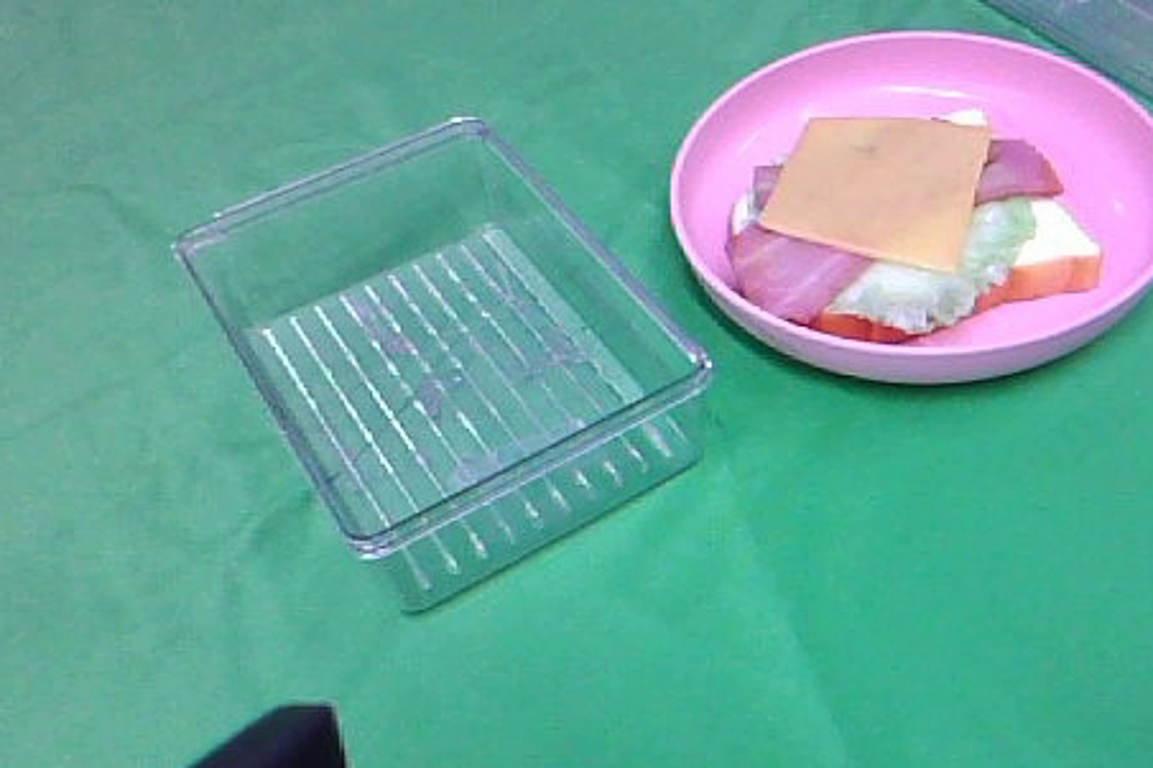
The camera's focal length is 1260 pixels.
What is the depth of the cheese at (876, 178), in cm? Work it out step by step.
Physical size: about 7.8 cm
Edge pixels: (792, 156), (972, 203)
Apparent size = sqrt((972 - 792)^2 + (203 - 156)^2) = 186 px
Distance = focal length * physical size / apparent size = 1260 * 7.8 / 186 = 52.8 cm
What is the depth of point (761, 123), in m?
0.571
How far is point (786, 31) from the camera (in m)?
0.654
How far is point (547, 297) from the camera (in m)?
0.527
